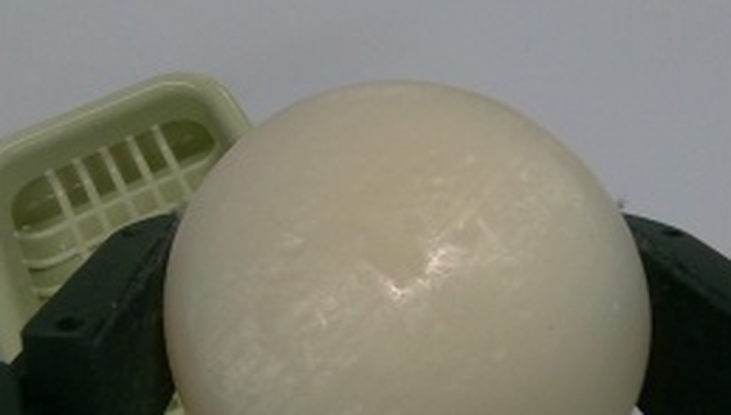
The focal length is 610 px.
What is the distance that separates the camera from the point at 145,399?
0.07 meters

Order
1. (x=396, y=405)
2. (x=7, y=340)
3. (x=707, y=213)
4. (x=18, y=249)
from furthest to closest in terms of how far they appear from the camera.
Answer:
(x=707, y=213), (x=18, y=249), (x=7, y=340), (x=396, y=405)

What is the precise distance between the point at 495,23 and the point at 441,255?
0.679 feet

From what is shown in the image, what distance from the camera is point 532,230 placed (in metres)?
0.07

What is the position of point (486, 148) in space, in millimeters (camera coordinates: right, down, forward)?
(14, -7, 73)

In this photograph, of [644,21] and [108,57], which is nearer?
[108,57]

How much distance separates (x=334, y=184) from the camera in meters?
0.07

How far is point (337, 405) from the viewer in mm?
60

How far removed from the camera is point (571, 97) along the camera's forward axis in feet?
0.77

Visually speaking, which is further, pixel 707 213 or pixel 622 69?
pixel 622 69

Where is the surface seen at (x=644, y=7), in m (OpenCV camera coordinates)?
(0.115, -0.083, 0.261)

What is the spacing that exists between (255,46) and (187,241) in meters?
0.18

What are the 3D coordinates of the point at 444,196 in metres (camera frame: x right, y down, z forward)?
(0.009, -0.001, 0.069)

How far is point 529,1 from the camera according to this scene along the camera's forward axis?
0.26 m

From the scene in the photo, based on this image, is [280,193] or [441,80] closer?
[280,193]

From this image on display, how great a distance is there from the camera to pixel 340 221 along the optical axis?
0.07m

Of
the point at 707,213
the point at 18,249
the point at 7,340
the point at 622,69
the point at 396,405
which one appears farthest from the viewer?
the point at 622,69

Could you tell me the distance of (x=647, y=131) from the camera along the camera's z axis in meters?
0.23

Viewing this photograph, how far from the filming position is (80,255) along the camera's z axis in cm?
17.5

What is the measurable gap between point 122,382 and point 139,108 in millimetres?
134

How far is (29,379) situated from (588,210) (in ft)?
0.21

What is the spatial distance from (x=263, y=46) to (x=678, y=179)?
0.16 meters
